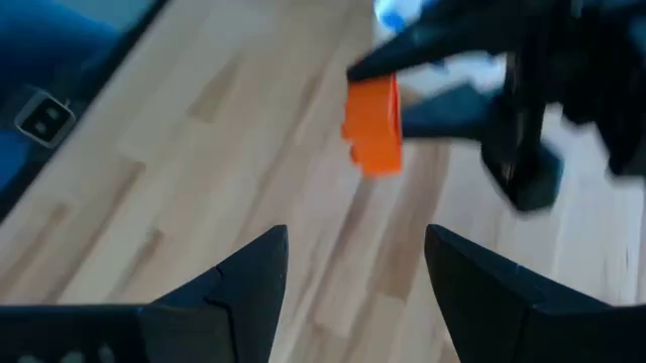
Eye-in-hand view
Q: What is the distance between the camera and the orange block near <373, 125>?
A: 14.3 cm
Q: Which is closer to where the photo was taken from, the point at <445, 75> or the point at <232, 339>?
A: the point at <232, 339>
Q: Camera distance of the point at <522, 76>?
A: 15.7 cm
